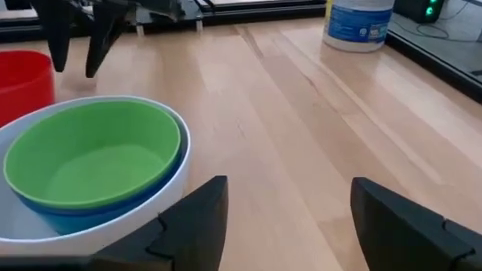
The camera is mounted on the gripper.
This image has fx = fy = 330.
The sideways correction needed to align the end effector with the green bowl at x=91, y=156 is 0.169 m left.
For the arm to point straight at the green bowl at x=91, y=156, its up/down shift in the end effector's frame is 0.066 m down.
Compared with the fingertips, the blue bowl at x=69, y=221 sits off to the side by 0.138 m left.
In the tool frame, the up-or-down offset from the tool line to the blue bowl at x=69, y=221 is 0.070 m down.
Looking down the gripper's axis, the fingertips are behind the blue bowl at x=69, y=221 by 0.083 m.
